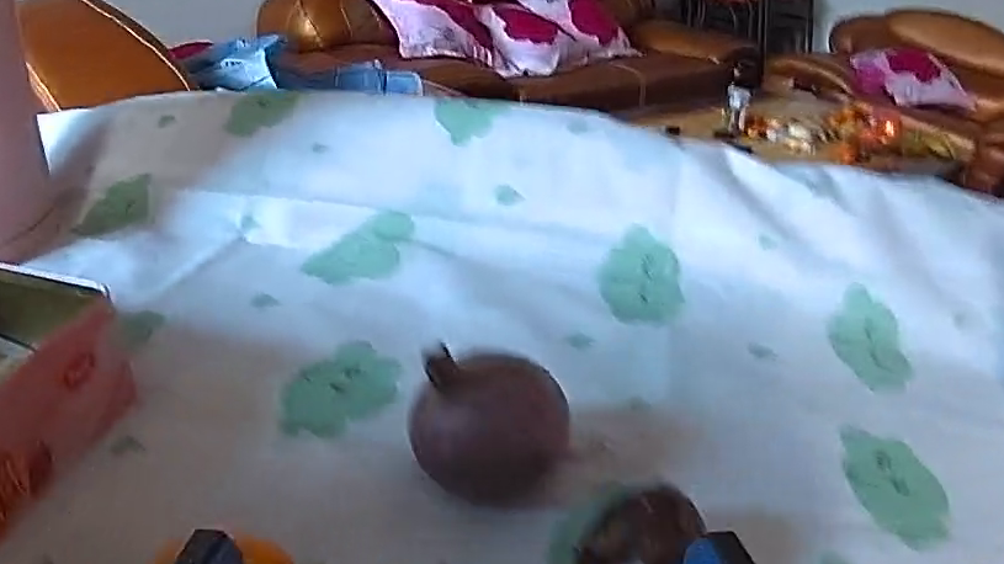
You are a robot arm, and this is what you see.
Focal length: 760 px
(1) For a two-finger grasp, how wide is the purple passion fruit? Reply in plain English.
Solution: The width across the purple passion fruit works out to 0.051 meters.
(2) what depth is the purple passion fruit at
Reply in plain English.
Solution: The range from the camera to the purple passion fruit is 0.225 meters.
